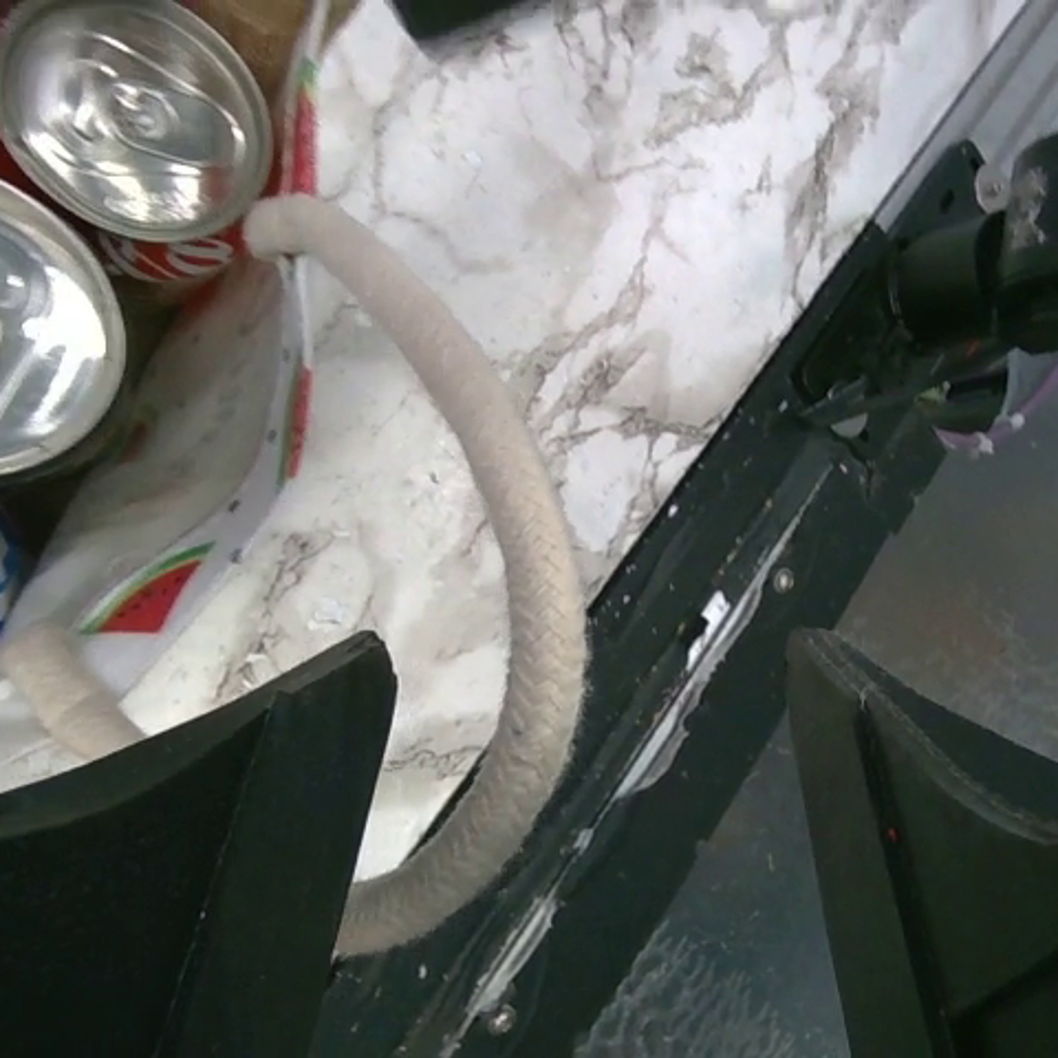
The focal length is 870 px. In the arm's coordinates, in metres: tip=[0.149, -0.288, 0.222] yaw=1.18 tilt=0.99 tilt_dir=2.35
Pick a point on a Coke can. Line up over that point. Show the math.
Coke can: pixel (120, 104)
Going straight down, the gripper lands at: (323, 588)
Gap right in the image: about -0.069 m
Gap up in the image: about 0.113 m
Image right, in the arm's axes = (cos(yaw), sin(yaw)) = (cos(1.18), sin(1.18)) = (0.381, 0.925)
Image up, in the arm's axes = (-sin(yaw), cos(yaw)) = (-0.925, 0.381)
Move = gap right * image right + gap up * image up = -0.069 * (0.381, 0.925) + 0.113 * (-0.925, 0.381) = (-0.131, -0.021) m
New position = tip + move = (0.149, -0.288) + (-0.131, -0.021) = (0.018, -0.309) m
Distance to move = sqrt((-0.131)^2 + (-0.021)^2) = 0.133 m
Lined up already (within 0.02 m)? 0.133 >= 0.02, so no
